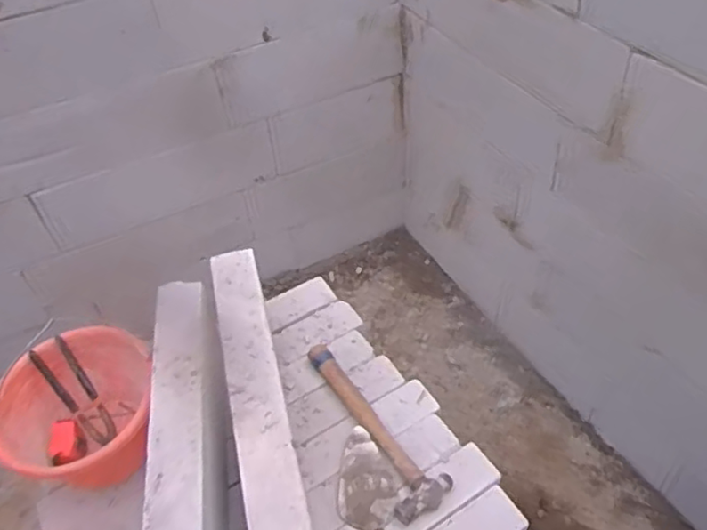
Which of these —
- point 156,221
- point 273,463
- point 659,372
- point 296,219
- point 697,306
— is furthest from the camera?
point 296,219

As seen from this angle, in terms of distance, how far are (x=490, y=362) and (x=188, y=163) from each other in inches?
37.98

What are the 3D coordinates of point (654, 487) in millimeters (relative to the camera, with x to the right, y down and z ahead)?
(684, 506, 1431)

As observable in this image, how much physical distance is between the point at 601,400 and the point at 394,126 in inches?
35.90

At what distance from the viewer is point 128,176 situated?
1.523m

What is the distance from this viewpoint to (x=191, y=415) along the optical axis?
851 mm

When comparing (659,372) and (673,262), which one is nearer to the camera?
(673,262)

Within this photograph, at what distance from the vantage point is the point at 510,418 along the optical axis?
1.645 meters

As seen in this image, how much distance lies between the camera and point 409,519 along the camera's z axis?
93.1 centimetres

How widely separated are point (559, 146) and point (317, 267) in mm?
915

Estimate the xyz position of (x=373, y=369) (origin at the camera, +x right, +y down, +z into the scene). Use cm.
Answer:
(3.6, 18.4, 111.6)

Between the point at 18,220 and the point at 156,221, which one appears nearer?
the point at 18,220

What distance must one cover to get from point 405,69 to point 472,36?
302 millimetres

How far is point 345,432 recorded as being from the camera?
1.048 m

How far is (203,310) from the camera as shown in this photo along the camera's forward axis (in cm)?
98.6

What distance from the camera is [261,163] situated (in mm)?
1679

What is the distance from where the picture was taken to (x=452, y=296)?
1.912 meters

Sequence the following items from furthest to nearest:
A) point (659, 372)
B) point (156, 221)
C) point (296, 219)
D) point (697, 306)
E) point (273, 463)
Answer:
point (296, 219) → point (156, 221) → point (659, 372) → point (697, 306) → point (273, 463)

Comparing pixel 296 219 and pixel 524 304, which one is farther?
pixel 296 219

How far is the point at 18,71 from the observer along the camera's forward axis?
1.268m

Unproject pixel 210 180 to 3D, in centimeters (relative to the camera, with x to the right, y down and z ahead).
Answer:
(-36.7, -21.9, 162.1)

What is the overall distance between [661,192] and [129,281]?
1294 mm

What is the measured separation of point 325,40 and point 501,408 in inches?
41.06
